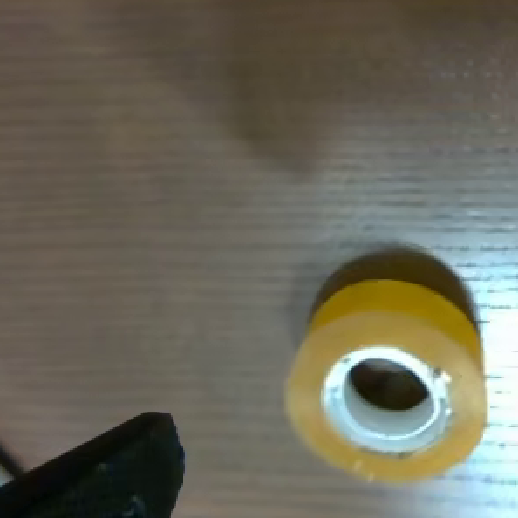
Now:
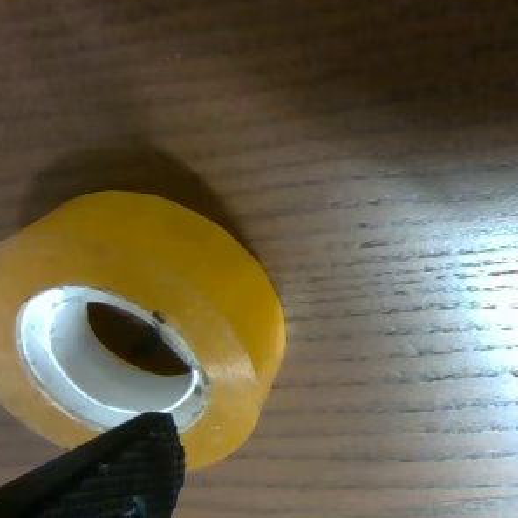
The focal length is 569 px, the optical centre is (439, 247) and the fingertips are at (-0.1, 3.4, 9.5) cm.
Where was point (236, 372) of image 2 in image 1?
[473, 400]
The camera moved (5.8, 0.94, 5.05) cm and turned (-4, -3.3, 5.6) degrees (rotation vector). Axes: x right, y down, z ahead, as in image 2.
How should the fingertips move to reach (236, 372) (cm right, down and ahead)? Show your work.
Same point in image 1: (473, 400)
Lens distortion: small
Without the rotation = (473, 400) rotated by (4, 3.3, -5.6) degrees = (518, 353)
Shift in x = 518 − 236 = 282 px
Pixels from centre = 518 − 439 = 79 px
Depth = (focal length × move right − pixels from centre × move ahead) ÷ shift = (569 × 5.8 − 79 × 5.05) ÷ 282 = (3300.2 − 398.95) ÷ 282 = 2901.25 ÷ 282 = 10.3 cm
Right of the camera = (x − centre x) × depth ÷ focal length = (236 − 439) × 10.3 ÷ 569 = -3.7 cm
Down from the camera = (y − centre y) × depth ÷ focal length = (372 − 247) × 10.3 ÷ 569 = 2.3 cm
From the fingertips = (right, down, depth) − fingertips = (-3.7, 2.3, 10.3) − (-0.1, 3.4, 9.5) = (-3.6, -1.1, 0.8) cm
If I closed now, would that point be between the fingertips? maybe
